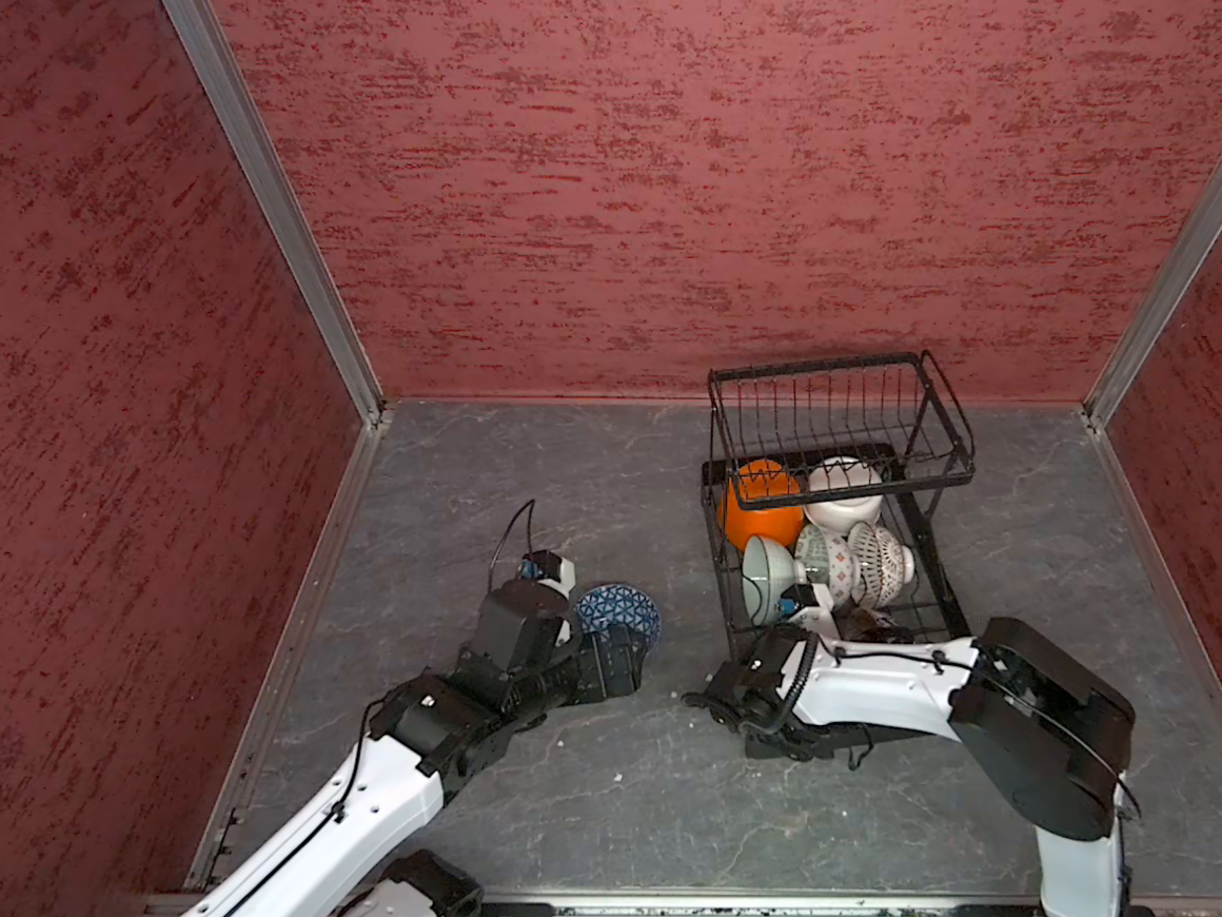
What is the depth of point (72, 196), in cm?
68.0
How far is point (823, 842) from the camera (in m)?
0.82
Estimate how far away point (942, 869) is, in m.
0.81
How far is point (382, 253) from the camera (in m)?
1.06
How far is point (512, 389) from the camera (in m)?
1.26
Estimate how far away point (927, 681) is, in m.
0.54
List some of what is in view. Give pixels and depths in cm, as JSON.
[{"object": "orange square bowl", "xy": [785, 527], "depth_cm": 100.3}, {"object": "white lattice patterned bowl", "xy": [881, 562], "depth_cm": 92.2}, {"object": "black wire dish rack", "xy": [785, 439], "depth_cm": 92.7}]
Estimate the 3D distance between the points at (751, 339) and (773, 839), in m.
0.69
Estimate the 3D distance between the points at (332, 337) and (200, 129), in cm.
34.2
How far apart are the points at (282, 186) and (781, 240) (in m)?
0.65
